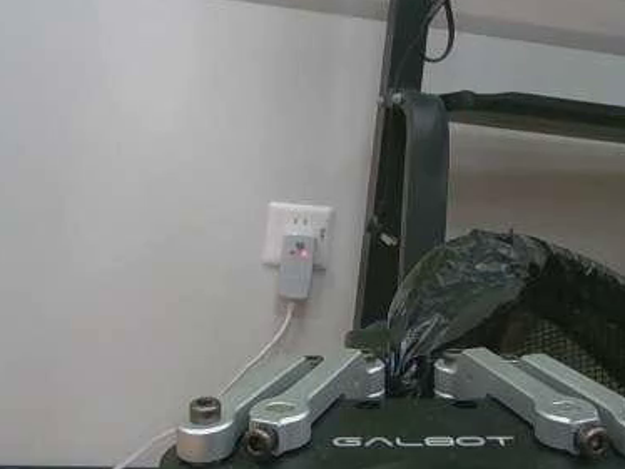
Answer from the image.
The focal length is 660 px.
Question: Does the spot at pixel x=400, y=27 sit beyond the 40 centimeters mark from the camera?
Answer: Yes.

Question: How far does the spot at pixel x=129, y=297 sit from the spot at pixel x=72, y=294?
Answer: The Euclidean distance from the spot at pixel x=72, y=294 to the spot at pixel x=129, y=297 measures 7.1 centimeters.

Question: Can you tell me whether the spot at pixel x=440, y=207 or the spot at pixel x=243, y=152 is closer to the camera?
Answer: Looking at the spot at pixel x=440, y=207 and the spot at pixel x=243, y=152, what sits nearer the lens is the spot at pixel x=440, y=207.

Question: What's the camera's distance to the spot at pixel x=308, y=99?
Answer: Along the camera's viewing axis, the spot at pixel x=308, y=99 is 87.4 centimeters out.

Question: Looking at this photo, what's the depth of the spot at pixel x=129, y=297?
Answer: The spot at pixel x=129, y=297 has a depth from the camera of 89.4 centimeters.

